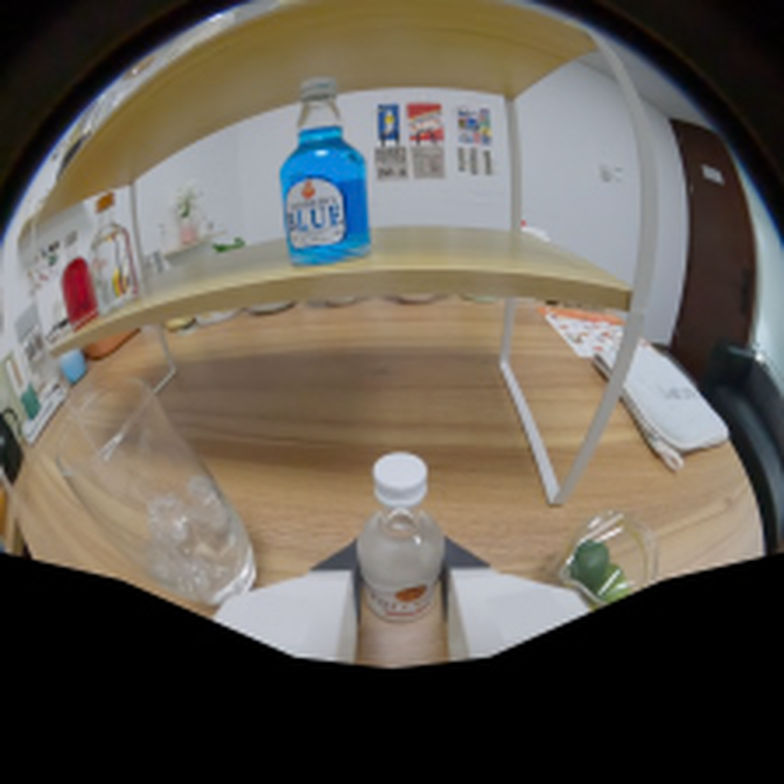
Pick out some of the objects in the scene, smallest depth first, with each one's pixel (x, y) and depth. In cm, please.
1. green lime: [614, 586], 9.6 cm
2. blue liquid bottle: [327, 218], 10.8 cm
3. green lime: [589, 565], 10.9 cm
4. wooden shelf: [404, 260], 11.9 cm
5. potted plant: [187, 201], 93.6 cm

